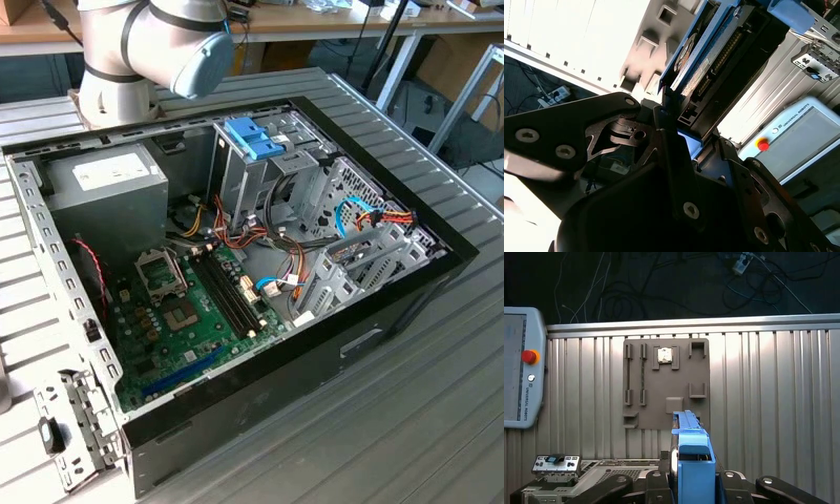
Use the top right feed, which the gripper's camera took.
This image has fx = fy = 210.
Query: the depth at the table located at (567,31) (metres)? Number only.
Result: 0.434
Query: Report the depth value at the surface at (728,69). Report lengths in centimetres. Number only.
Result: 11.6
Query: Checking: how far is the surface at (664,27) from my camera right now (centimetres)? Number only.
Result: 43.1
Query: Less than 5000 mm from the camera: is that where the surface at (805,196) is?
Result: Yes
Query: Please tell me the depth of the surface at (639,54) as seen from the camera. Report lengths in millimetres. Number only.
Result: 461
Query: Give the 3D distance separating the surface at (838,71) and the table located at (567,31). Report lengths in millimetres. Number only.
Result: 533
